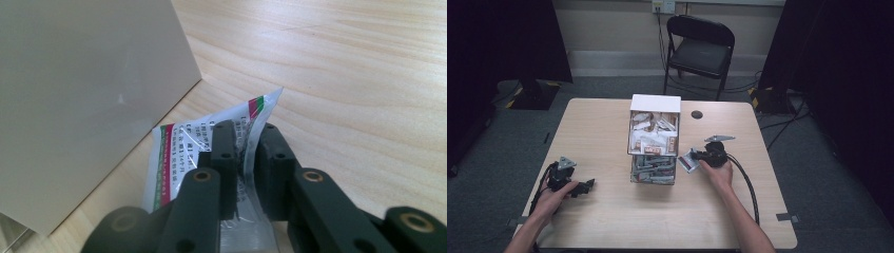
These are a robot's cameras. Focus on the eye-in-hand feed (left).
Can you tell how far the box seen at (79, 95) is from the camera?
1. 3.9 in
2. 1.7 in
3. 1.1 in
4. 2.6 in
1.

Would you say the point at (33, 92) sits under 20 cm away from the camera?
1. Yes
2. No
1.

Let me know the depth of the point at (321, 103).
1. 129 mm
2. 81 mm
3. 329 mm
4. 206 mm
1.

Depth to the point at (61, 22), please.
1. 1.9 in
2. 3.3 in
2.

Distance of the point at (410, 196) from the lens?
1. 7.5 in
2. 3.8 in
2.

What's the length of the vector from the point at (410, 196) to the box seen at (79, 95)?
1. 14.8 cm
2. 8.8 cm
1.

